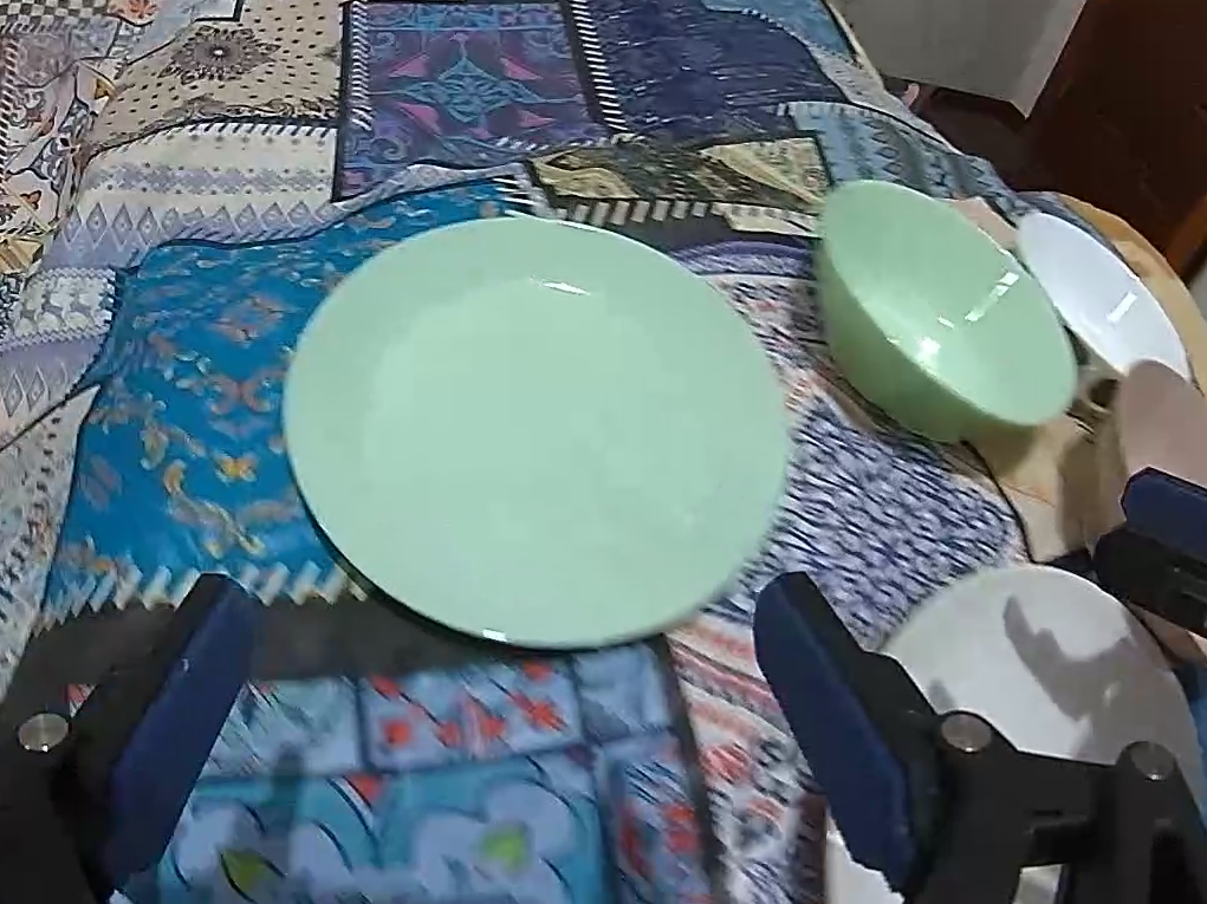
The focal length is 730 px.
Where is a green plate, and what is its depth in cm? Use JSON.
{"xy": [536, 430], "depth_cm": 26.8}
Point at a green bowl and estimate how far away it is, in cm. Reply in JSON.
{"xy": [943, 312], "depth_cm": 32.0}
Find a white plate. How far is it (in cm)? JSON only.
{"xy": [1038, 690], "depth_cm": 20.1}
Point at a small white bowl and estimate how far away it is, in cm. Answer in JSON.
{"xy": [1097, 294], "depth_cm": 34.9}
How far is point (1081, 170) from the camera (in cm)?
162.0
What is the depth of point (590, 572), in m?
0.230
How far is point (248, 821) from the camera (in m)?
0.172
